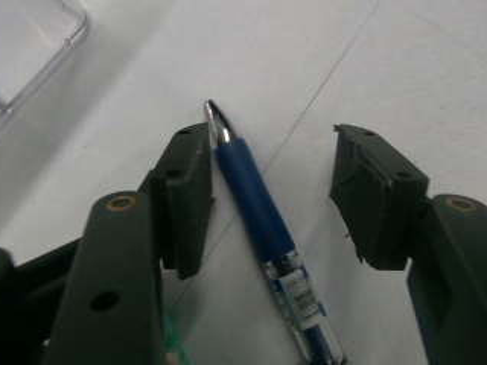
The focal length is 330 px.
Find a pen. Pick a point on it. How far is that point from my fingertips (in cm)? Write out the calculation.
Where the fingertips would meet: pixel (265, 168), depth ≈ 10.8 cm
Pen: pixel (268, 231), depth ≈ 9.9 cm
Ahead = object depth − fingertip depth = 9.9 − 10.8 = -0.9 cm
Right of the fingertips ≈ 0.1 cm
Down from the fingertips ≈ 1.9 cm
Total distance = √(ahead² + right² + down²) = √((-0.9)² + 0.1² + 1.9²) = 2.1 cm
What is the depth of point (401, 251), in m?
0.079
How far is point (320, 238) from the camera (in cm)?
11.0
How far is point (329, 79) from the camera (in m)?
0.120
